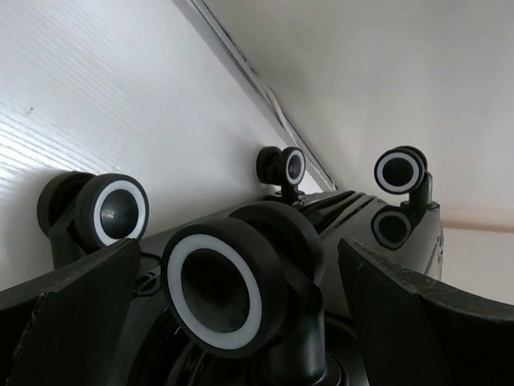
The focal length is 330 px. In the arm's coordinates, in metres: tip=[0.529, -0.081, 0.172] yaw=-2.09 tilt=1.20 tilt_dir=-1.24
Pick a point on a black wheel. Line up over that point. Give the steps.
Black wheel: at (111, 204)
Spot straight below the gripper: (92, 225)
Error right in the image ≈ 0.016 m
Error up in the image ≈ 0.012 m
Image right, in the arm's axes = (cos(yaw), sin(yaw)) = (cos(-2.09), sin(-2.09)) = (-0.496, -0.868)
Image up, in the arm's axes = (-sin(yaw), cos(yaw)) = (0.868, -0.496)
Move = error right * image right + error up * image up = 0.016 * (-0.496, -0.868) + 0.012 * (0.868, -0.496) = (0.002, -0.020) m
Target = tip + move = (0.529, -0.081) + (0.002, -0.020) = (0.531, -0.101) m
Distance to move = sqrt(0.002^2 + (-0.020)^2) = 0.02010 m
Already lined up (within 0.02 m)? 0.02010 >= 0.02, so no
